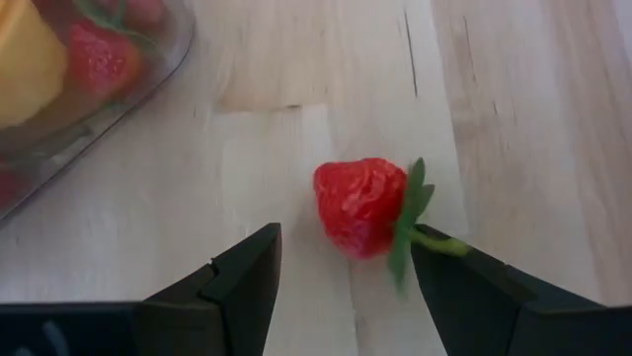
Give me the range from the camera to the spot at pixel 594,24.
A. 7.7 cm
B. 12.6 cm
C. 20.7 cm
B
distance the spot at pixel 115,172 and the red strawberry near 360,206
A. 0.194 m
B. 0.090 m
B
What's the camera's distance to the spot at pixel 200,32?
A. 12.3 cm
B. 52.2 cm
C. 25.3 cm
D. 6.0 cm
A
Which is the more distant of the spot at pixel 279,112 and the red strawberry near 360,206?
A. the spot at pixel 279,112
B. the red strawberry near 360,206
A
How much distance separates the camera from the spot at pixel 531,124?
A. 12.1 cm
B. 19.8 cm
A
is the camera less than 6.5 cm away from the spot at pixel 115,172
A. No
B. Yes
A
